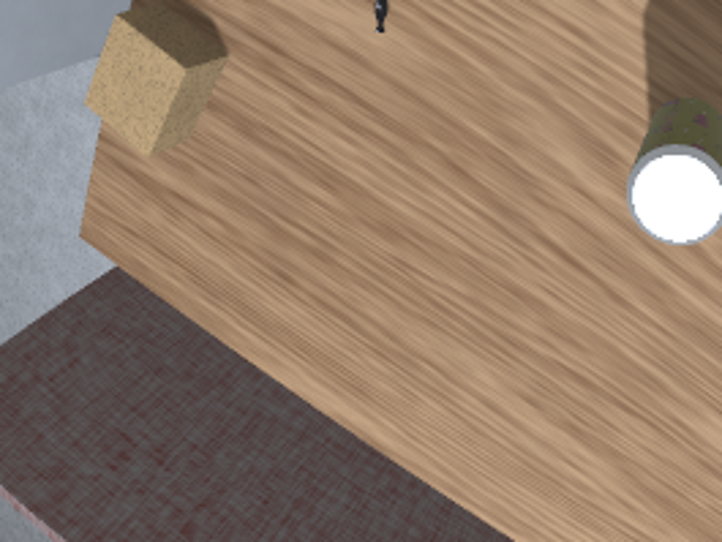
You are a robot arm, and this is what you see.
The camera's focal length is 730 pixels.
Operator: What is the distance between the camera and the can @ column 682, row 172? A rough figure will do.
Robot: Close to 33 centimetres.
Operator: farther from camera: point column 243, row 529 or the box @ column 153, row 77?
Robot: Probably point column 243, row 529.
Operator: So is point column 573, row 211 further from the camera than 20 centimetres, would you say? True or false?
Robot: True
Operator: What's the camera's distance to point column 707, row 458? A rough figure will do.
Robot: 53 centimetres, roughly.
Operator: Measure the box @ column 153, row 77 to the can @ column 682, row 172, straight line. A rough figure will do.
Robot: Roughly 39 centimetres in a straight line.
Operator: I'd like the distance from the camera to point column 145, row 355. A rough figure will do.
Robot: Around 80 centimetres.
